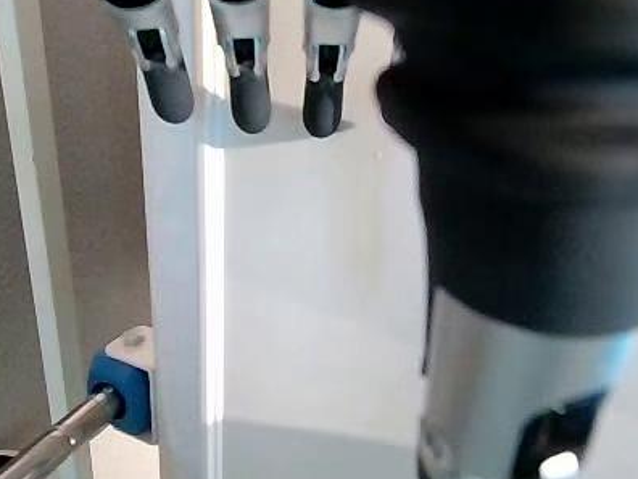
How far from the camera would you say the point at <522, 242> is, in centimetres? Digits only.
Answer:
6.2
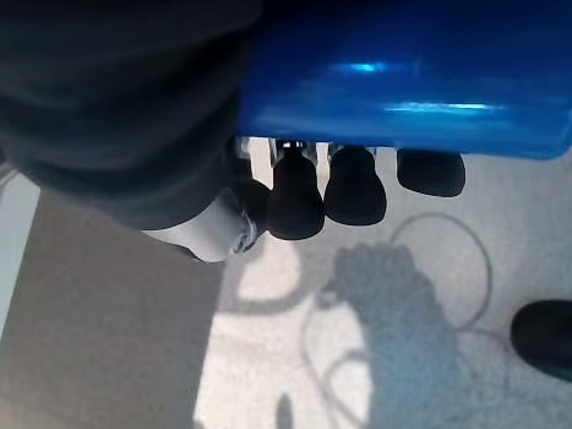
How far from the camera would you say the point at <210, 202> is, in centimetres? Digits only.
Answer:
9.8
